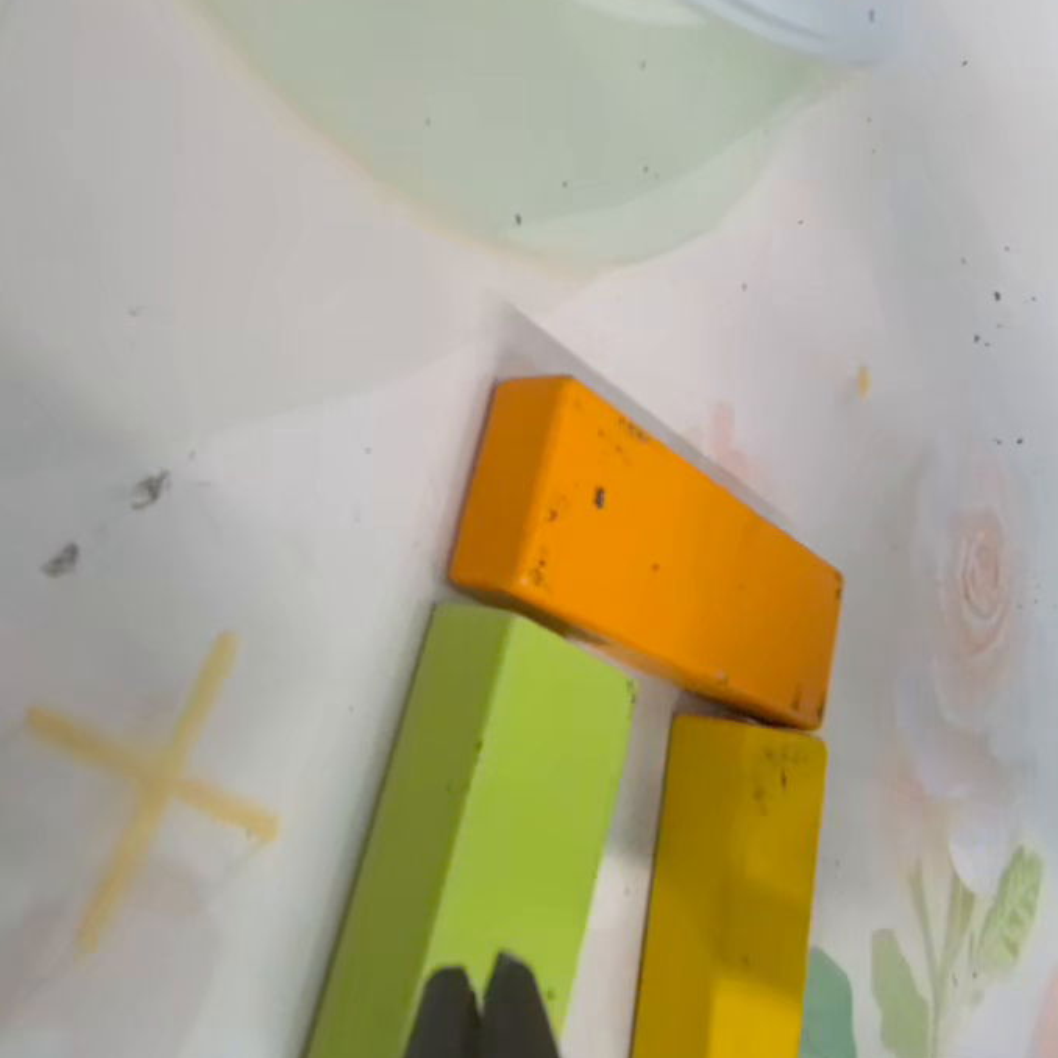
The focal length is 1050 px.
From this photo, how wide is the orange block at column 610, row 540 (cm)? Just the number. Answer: 3
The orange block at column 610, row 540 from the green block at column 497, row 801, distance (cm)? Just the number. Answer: 4
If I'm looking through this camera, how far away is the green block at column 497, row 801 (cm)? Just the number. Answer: 13
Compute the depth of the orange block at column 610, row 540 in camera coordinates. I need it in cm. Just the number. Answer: 15
